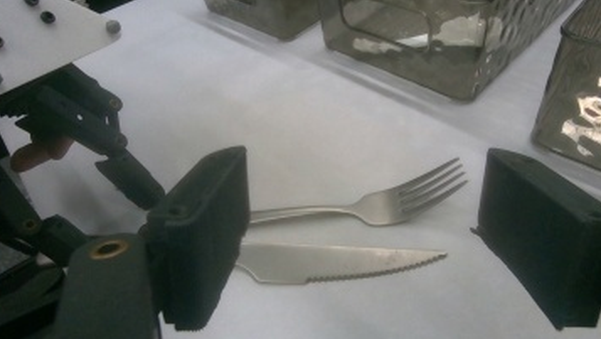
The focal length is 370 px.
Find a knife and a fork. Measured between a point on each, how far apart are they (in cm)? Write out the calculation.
Knife: at (280, 263), depth ~ 19.6 cm
Fork: at (388, 208), depth ~ 21.0 cm
Gap across the image ~ 6.6 cm
Depth gap = 21.0 - 19.6 = 1.4 cm
Straight-line distance = sqrt(gap across the image**2 + depth gap**2) = sqrt(6.6**2 + 1.4**2) = 6.7 cm
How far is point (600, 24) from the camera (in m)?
0.244
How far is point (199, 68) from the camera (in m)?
0.348
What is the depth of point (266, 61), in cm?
34.1
